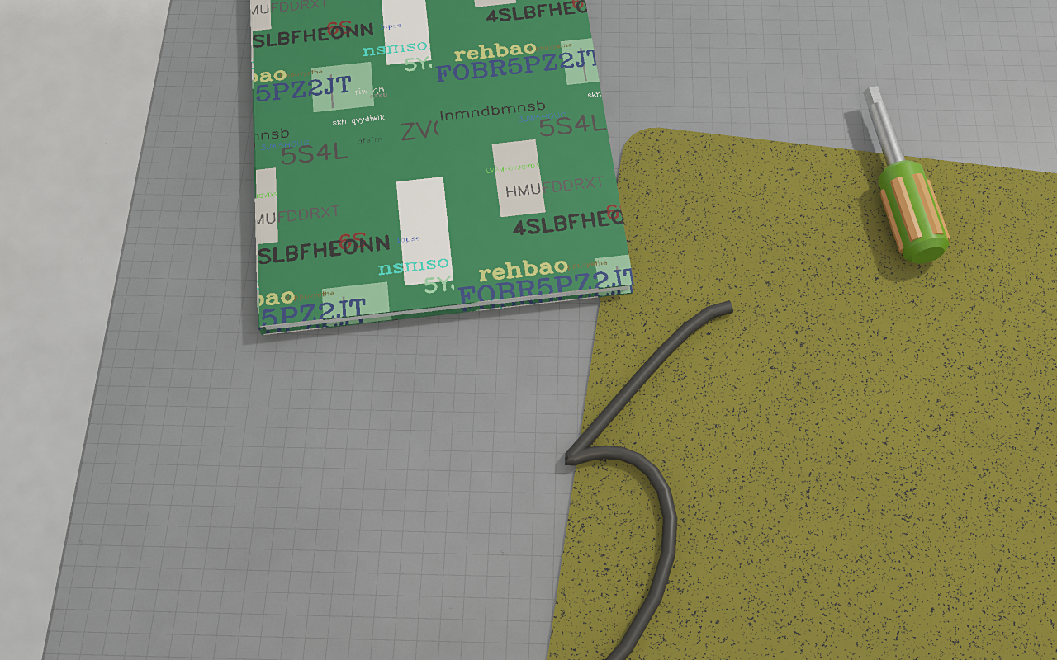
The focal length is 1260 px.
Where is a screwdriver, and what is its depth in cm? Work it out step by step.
Pixel: (907, 193)
Edge pixels: (879, 181), (922, 166)
Apparent span = √((922 − 879)² + (181 − 166)²) = 46 px
True span ≈ 2.0 cm
Depth = focal length × true span ÷ apparent span = 1260 × 2.0 ÷ 46 = 54.8 cm
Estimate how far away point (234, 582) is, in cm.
52.8
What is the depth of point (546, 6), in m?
0.642
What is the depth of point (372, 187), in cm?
59.8
